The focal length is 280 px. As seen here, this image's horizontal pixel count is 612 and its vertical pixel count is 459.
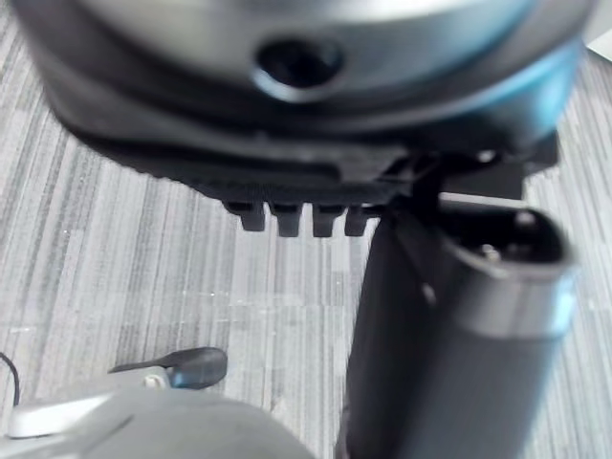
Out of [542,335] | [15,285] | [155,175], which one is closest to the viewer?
[542,335]

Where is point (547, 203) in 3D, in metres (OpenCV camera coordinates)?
(0.812, -0.161, 1.000)

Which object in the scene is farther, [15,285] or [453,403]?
[15,285]

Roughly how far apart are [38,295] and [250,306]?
0.362 metres

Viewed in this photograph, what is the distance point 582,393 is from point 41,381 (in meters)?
1.422

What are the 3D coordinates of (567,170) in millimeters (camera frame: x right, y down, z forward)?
(965, -303, 1088)

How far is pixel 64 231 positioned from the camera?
0.516 metres

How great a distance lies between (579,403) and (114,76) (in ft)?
4.371

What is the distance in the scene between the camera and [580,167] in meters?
1.128

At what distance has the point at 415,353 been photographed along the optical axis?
47mm

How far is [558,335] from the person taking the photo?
40 mm

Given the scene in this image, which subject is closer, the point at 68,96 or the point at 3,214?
the point at 68,96

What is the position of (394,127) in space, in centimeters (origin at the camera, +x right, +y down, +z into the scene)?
(1.2, -1.9, 4.5)

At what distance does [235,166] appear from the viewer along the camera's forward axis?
5.4 cm

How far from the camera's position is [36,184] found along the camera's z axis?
0.512m

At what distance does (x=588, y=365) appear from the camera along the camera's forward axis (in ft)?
3.103

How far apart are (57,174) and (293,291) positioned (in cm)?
50.2

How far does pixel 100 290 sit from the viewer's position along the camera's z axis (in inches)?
20.49

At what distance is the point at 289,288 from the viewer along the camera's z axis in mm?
631

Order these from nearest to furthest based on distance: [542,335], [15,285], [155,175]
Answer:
[542,335], [155,175], [15,285]

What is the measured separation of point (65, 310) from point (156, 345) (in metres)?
0.164

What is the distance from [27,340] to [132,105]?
0.658 metres

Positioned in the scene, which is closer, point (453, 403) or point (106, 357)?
point (453, 403)
